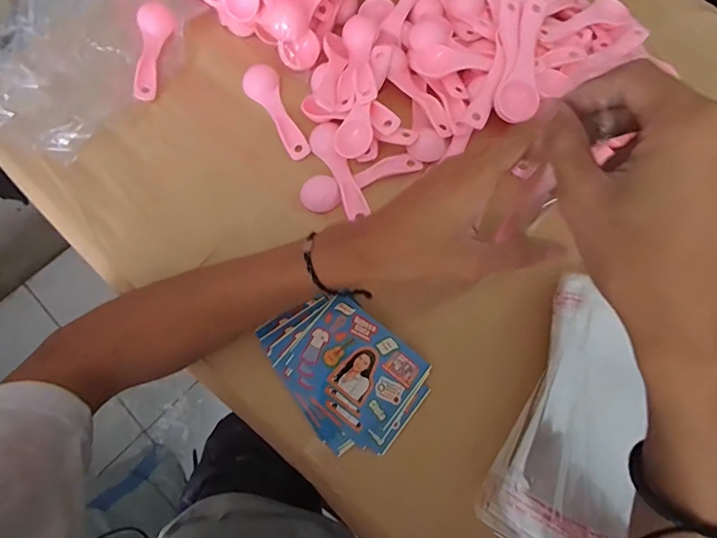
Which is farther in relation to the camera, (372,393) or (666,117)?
(372,393)

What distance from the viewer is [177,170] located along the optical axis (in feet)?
1.383

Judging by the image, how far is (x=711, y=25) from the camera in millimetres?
455

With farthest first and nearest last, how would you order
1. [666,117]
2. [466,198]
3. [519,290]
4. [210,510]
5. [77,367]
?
[210,510]
[519,290]
[77,367]
[466,198]
[666,117]

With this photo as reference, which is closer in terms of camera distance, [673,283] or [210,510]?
[673,283]

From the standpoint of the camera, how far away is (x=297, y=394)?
1.088 ft

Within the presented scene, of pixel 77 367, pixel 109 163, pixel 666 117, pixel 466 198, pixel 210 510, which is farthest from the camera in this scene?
pixel 210 510

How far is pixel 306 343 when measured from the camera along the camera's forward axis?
338 mm

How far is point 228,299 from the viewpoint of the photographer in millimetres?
296

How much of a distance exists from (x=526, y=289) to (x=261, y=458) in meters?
0.413

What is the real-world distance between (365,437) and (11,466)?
0.220 metres

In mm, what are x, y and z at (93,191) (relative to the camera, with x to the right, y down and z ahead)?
(-245, -72, 408)

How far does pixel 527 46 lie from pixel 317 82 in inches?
7.49

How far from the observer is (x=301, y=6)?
0.415m

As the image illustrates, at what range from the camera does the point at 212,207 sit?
0.406 m

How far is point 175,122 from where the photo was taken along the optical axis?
0.434 meters

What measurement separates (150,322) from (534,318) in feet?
0.961

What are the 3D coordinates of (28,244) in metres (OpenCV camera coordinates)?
(-0.944, -0.070, 1.262)

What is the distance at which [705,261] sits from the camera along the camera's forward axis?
16.7 centimetres

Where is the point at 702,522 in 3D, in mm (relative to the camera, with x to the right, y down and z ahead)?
(143, 106, 184)

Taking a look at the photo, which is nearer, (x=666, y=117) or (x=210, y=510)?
(x=666, y=117)

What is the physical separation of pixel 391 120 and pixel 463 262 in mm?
184

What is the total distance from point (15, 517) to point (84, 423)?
0.064 metres
